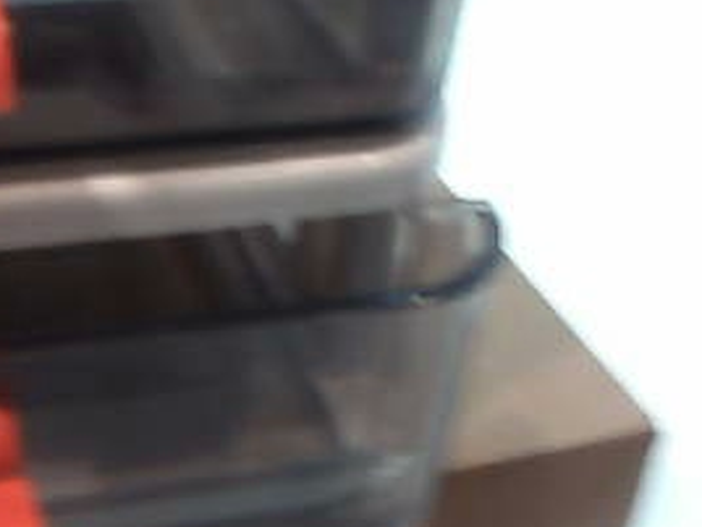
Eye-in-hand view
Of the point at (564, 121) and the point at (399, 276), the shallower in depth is the point at (399, 276).
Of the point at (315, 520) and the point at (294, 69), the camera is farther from the point at (315, 520).
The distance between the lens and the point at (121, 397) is 15 cm.
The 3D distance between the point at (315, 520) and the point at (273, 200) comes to 5 cm.
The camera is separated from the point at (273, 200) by 15 cm.
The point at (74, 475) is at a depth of 15 cm.
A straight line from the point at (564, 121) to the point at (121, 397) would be 37 cm long.
